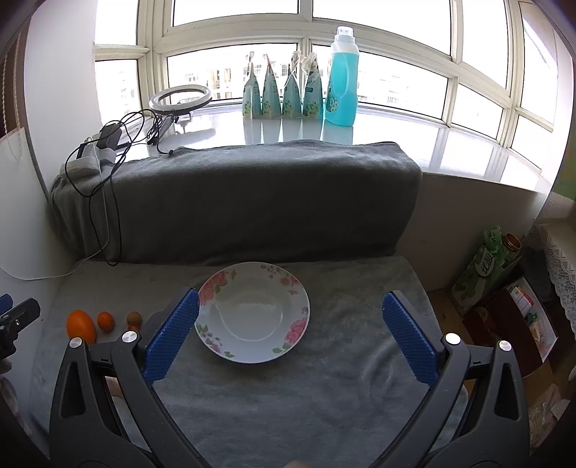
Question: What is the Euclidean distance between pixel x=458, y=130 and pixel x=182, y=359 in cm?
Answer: 161.7 cm

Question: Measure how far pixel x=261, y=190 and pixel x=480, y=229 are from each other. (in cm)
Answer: 62.2 cm

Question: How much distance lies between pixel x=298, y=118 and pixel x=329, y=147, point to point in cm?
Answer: 32.8 cm

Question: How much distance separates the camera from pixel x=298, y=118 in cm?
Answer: 64.1 cm

